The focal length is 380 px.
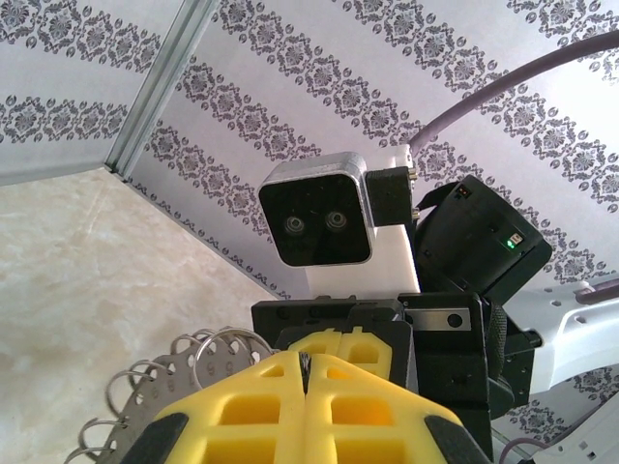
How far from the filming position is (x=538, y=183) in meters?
0.617

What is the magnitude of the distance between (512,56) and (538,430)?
0.688m

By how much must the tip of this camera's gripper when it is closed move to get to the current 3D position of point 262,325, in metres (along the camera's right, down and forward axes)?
(-0.020, 0.008, 0.085)

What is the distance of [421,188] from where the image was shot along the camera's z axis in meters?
0.658

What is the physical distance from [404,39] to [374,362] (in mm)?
602

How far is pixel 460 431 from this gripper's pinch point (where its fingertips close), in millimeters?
42

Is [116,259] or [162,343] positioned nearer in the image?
[162,343]

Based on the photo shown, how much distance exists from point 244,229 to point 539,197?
0.521 m

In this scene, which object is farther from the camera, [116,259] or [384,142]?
[384,142]

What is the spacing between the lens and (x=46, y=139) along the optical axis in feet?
1.817

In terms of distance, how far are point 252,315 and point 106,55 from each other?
0.549 metres

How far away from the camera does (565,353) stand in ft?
0.842

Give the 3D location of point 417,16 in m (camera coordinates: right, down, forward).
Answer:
(0.177, -0.339, 0.585)

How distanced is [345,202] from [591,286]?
0.796 feet

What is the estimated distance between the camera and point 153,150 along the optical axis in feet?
2.411

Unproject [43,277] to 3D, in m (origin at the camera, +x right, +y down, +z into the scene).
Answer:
(-0.282, 0.046, 0.409)

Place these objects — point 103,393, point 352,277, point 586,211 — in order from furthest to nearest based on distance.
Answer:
point 586,211 → point 103,393 → point 352,277

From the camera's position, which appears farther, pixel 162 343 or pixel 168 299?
pixel 168 299

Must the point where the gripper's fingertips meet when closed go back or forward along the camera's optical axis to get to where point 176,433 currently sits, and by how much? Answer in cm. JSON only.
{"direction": "back", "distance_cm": 3.5}

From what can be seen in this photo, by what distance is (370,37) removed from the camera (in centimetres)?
60.7

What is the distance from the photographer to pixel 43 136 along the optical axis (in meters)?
0.544

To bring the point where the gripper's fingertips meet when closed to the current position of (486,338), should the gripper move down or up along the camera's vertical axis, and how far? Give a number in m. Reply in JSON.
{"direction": "down", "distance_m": 0.030}

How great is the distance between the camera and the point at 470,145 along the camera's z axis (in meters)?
0.622

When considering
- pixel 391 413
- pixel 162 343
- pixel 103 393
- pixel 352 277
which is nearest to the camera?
pixel 391 413

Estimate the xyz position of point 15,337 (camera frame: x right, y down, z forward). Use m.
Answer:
(-0.260, 0.093, 0.341)

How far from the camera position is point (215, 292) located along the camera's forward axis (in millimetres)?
573

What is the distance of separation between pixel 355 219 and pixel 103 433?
0.310 m
